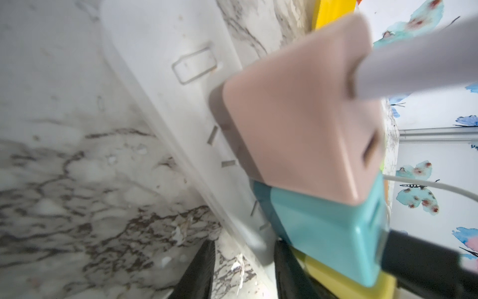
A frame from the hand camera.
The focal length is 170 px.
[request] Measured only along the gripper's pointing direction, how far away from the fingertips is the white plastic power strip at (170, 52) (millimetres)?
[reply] 24 millimetres
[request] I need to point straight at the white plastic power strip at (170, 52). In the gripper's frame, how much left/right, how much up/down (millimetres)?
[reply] 32 millimetres to the left / 92 millimetres up
